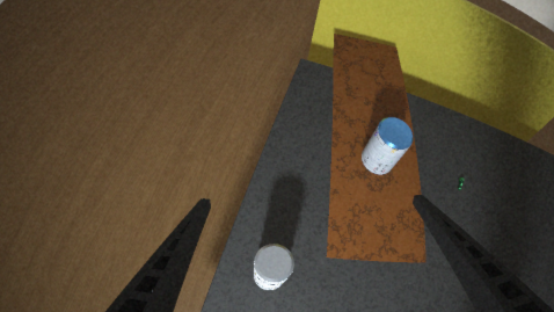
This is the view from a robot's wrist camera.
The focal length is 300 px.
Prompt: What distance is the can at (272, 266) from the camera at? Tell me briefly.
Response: From where the picture was taken, the can at (272, 266) is about 0.37 meters away.

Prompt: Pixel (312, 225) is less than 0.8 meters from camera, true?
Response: yes

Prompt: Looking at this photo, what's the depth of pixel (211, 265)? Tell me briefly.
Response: In this image, the depth of pixel (211, 265) is roughly 1.32 meters.

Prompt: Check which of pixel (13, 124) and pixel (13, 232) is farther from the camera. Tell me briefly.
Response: Looking at pixel (13, 124) and pixel (13, 232), the one further back is pixel (13, 124).

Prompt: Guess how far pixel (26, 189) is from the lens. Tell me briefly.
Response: The range from the camera to pixel (26, 189) is 1.38 meters.

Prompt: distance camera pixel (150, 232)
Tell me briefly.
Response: Along the camera's viewing axis, pixel (150, 232) is 1.37 meters out.

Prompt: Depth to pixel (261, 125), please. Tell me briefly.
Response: Pixel (261, 125) sits 1.74 meters from the camera.

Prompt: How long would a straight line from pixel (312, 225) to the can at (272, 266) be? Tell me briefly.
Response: The actual distance between pixel (312, 225) and the can at (272, 266) is close to 0.19 meters.

